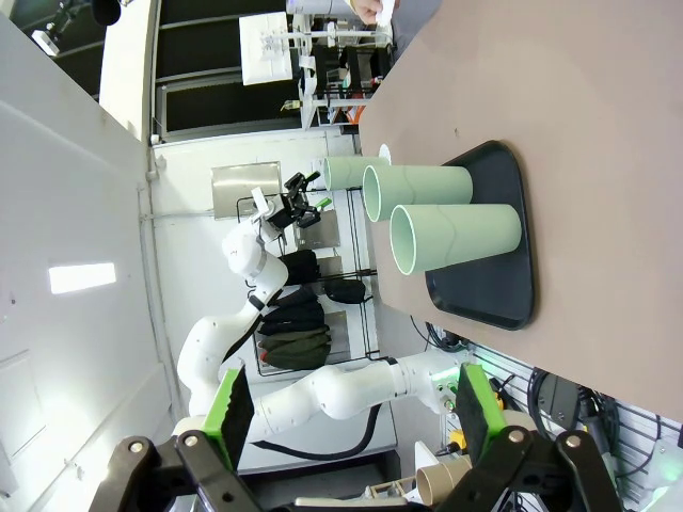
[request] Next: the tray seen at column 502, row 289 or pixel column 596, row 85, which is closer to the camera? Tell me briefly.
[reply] pixel column 596, row 85
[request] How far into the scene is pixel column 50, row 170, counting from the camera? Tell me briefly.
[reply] Approximately 5.9 ft.
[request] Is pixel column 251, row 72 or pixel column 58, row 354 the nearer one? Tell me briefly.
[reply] Closer: pixel column 58, row 354
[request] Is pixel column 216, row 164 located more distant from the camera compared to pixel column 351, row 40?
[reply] Yep.
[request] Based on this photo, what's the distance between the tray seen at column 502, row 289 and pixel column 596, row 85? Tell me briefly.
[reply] Around 1.1 ft.
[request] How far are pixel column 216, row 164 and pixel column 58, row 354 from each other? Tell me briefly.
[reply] That's roughly 9.2 ft.
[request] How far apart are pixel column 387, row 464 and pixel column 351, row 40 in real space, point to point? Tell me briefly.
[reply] Looks like 16.6 ft.
